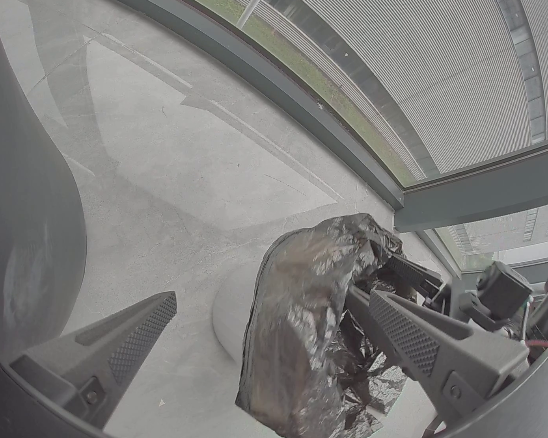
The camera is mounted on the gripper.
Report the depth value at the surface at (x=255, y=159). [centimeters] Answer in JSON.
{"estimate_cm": 38.9}
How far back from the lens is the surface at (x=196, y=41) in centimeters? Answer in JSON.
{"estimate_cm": 31.4}
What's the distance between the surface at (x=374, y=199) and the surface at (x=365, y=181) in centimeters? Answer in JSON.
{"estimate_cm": 7.2}
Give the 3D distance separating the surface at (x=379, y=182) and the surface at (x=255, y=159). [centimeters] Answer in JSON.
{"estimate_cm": 42.2}
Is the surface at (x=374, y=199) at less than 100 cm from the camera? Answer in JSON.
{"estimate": true}
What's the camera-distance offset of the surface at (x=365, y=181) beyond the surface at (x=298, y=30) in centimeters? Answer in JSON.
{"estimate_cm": 27.7}
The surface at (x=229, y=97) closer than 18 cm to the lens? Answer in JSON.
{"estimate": false}
